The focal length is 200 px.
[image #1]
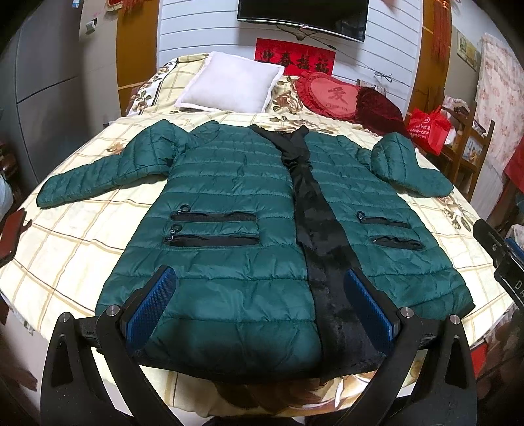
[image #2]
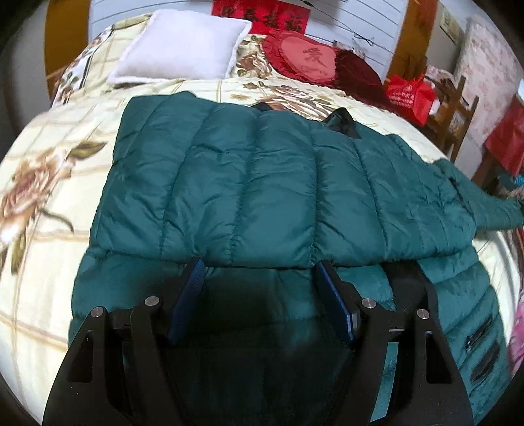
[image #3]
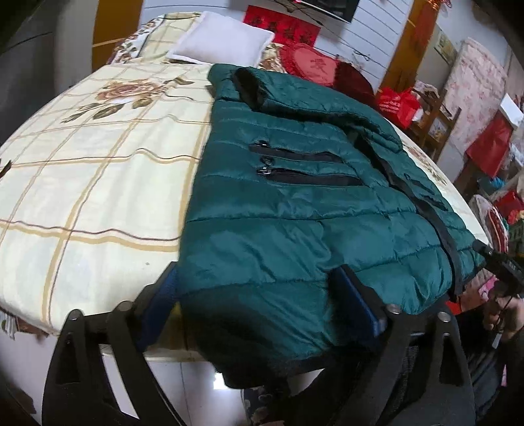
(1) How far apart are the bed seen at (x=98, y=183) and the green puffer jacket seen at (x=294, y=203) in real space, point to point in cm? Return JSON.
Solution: {"result_cm": 18.0}
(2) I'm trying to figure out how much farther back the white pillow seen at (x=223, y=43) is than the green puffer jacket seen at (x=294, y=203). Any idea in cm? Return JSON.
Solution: {"result_cm": 48.4}
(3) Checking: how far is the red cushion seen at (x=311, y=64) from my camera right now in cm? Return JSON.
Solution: {"result_cm": 97.1}
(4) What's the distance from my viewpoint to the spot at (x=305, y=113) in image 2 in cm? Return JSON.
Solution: {"result_cm": 37.8}
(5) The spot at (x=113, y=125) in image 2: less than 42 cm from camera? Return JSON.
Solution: {"result": true}
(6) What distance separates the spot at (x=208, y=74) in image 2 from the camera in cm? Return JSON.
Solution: {"result_cm": 48.8}
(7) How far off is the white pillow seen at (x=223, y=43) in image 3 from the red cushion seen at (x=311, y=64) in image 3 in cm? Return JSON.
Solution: {"result_cm": 62.5}
